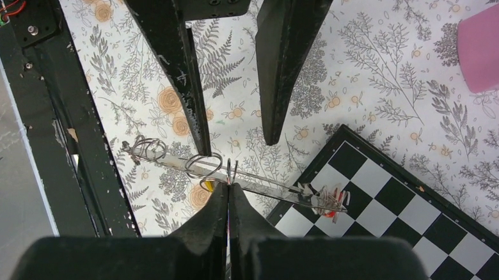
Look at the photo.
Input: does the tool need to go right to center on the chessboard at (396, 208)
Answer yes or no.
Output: yes
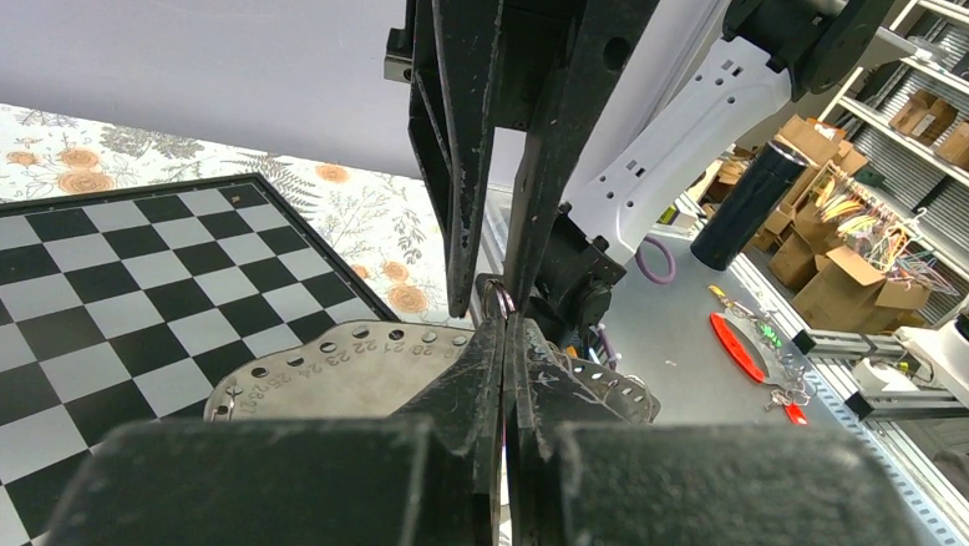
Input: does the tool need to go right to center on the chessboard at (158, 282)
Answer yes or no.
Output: no
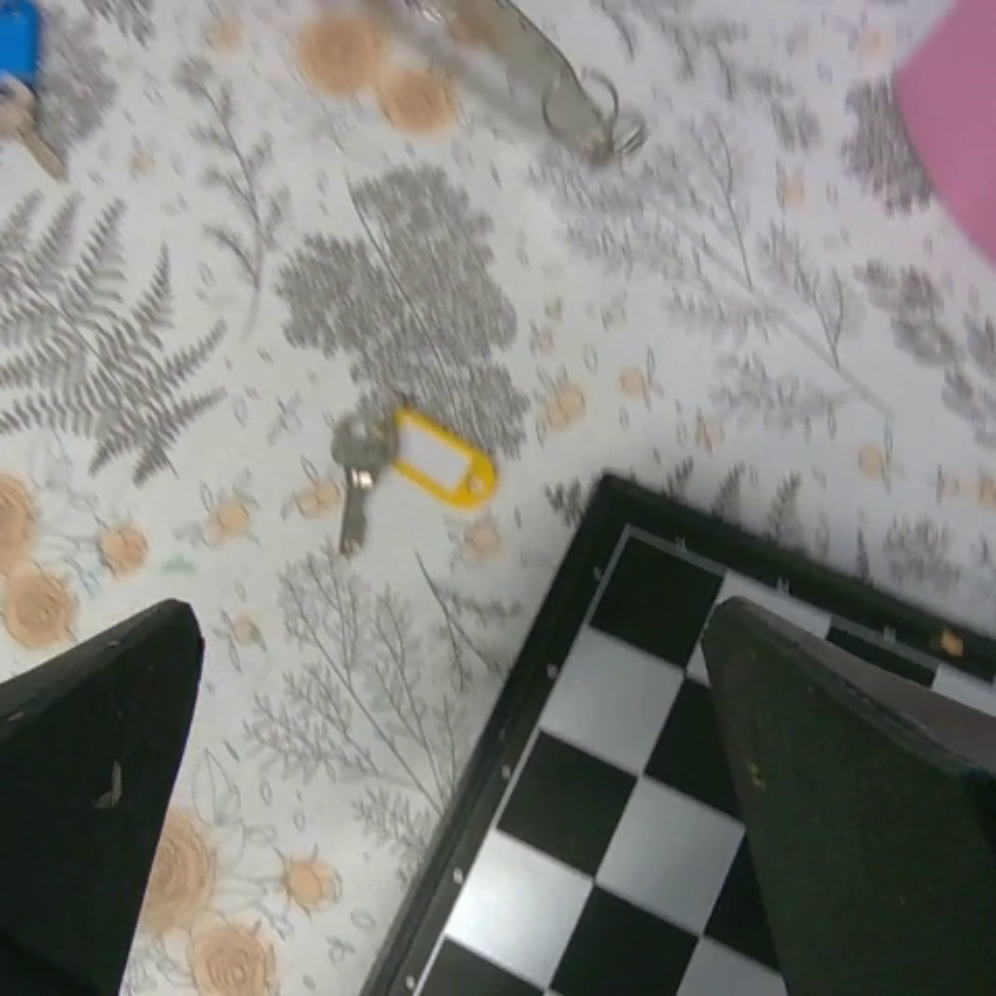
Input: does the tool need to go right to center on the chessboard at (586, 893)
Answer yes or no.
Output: yes
